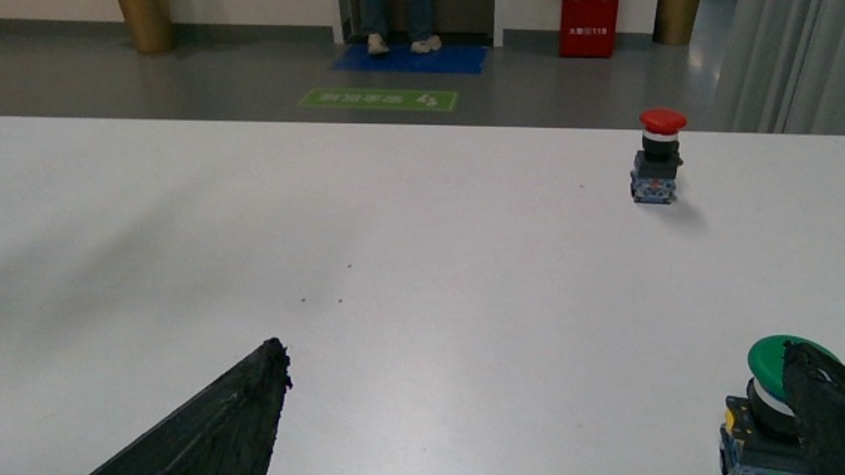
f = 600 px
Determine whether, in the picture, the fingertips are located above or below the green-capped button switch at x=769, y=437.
above

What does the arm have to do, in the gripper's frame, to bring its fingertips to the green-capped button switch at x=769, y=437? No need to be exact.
115mm to the right, 131mm down, 94mm forward

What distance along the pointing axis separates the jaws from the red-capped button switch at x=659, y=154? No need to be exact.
377mm

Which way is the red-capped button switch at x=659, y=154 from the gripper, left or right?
right

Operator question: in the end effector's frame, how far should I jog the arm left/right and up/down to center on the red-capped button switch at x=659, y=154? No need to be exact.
141mm to the right, 123mm down

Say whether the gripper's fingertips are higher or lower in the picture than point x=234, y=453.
higher

